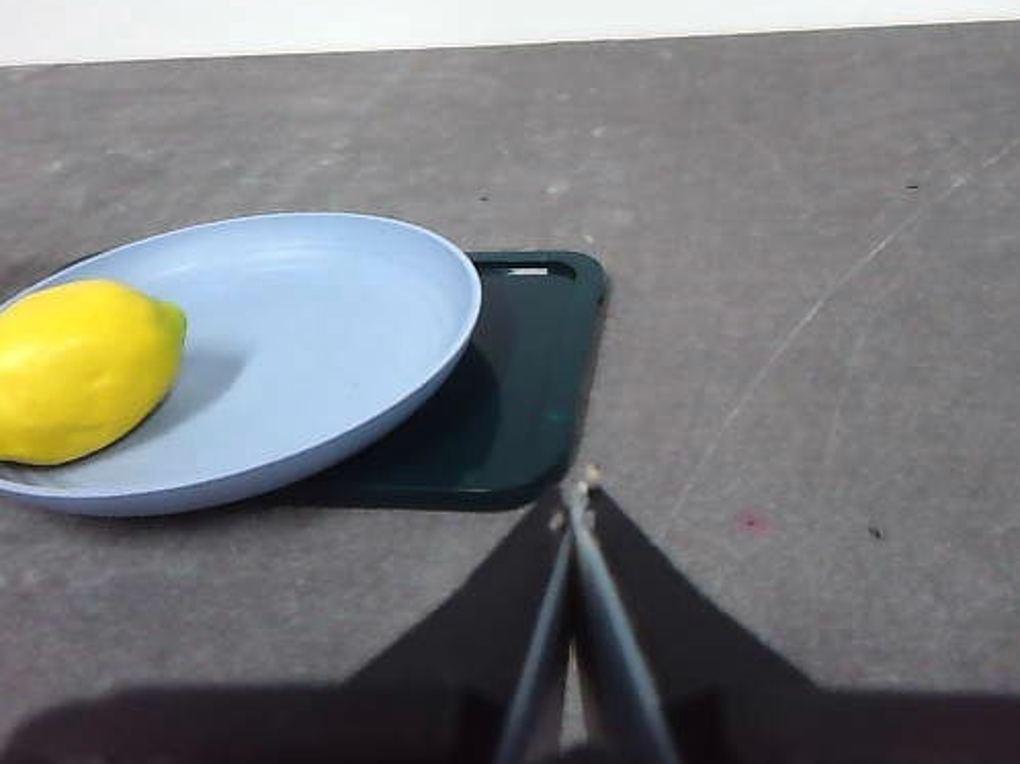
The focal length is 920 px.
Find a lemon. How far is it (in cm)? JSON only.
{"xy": [68, 369], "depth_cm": 30.3}
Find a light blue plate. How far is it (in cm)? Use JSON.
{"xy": [332, 322], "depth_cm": 39.1}
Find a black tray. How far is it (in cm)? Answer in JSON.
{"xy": [490, 437], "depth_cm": 32.5}
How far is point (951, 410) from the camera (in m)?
0.33
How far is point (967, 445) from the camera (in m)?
0.31
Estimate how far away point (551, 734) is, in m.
0.11
